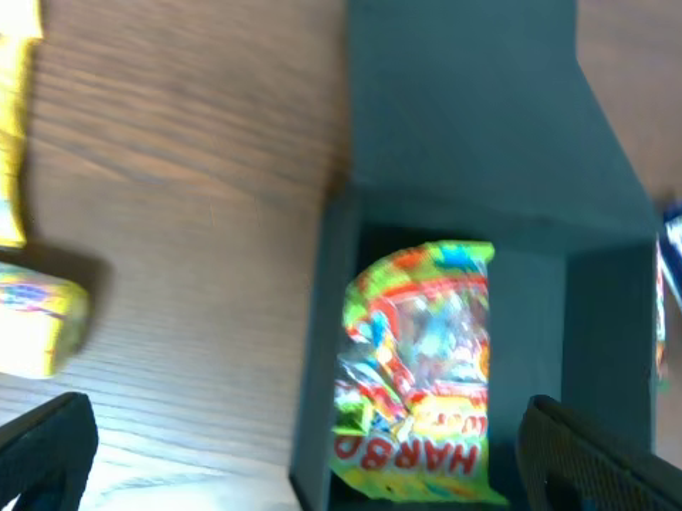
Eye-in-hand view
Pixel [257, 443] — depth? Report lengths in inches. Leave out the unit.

11.7

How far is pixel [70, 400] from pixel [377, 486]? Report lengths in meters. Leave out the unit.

0.242

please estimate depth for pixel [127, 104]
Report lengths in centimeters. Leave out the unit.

30.4

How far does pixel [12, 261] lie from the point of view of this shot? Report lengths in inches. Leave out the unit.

10.8

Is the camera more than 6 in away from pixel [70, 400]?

No

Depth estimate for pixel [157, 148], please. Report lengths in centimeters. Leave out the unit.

30.5

